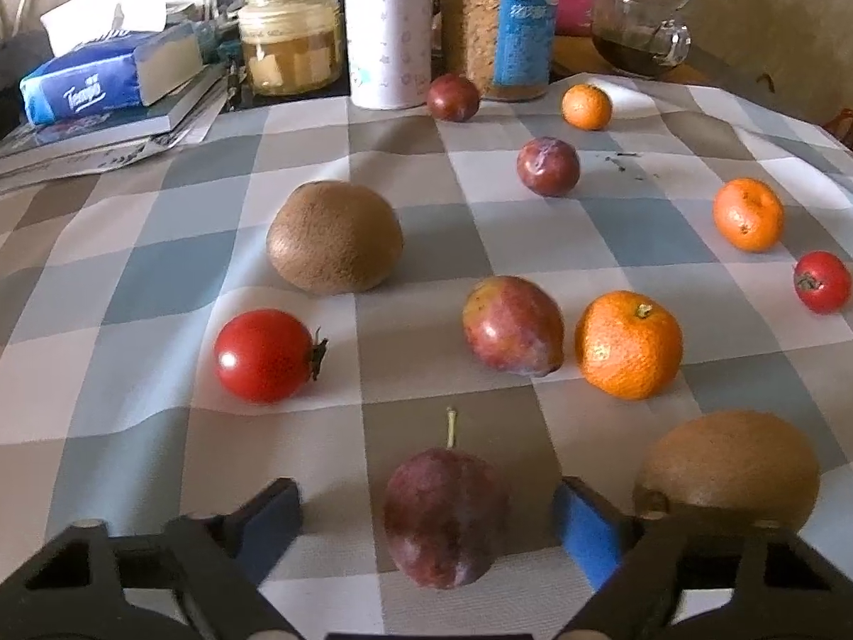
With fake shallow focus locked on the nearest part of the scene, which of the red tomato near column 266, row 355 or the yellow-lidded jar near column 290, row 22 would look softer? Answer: the yellow-lidded jar
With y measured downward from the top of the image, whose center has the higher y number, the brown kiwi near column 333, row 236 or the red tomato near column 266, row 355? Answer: the red tomato
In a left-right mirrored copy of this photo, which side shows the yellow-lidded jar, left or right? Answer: right
